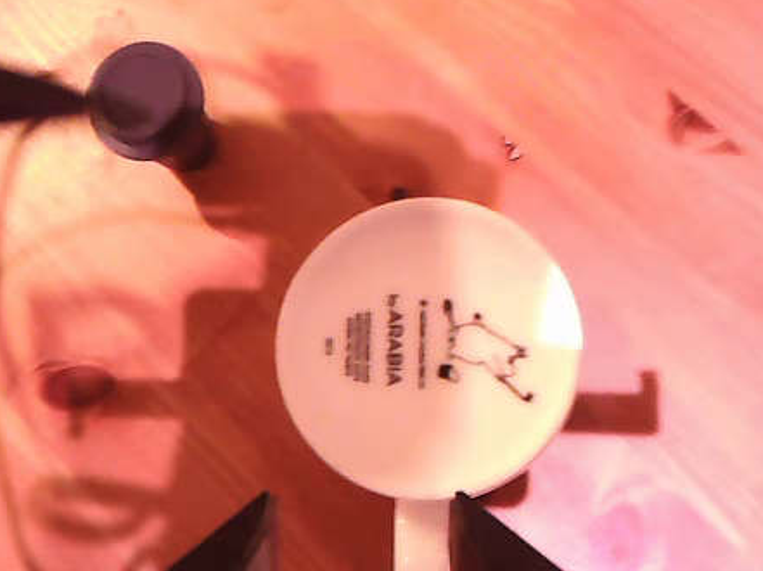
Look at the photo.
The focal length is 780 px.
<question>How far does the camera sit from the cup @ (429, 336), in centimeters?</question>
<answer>18.2 centimeters</answer>
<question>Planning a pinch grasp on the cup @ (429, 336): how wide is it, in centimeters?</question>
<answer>6.8 centimeters</answer>
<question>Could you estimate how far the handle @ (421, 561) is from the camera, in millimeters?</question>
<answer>185 millimeters</answer>
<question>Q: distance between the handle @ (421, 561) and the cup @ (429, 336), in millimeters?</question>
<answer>53 millimeters</answer>
